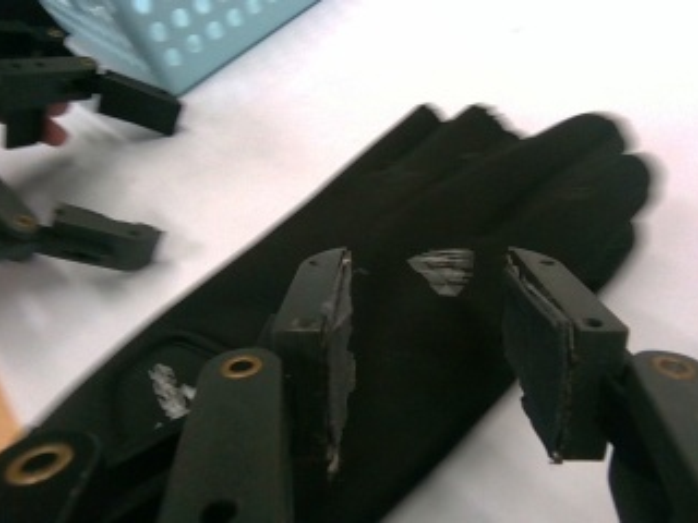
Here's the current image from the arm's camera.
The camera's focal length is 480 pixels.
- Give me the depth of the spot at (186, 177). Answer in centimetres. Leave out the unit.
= 25.0
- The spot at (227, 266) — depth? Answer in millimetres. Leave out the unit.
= 202
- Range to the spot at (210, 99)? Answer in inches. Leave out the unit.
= 11.3
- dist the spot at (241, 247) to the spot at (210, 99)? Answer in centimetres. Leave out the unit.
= 12.2
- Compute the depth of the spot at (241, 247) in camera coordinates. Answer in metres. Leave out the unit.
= 0.213
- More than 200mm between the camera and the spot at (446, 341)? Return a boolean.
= false
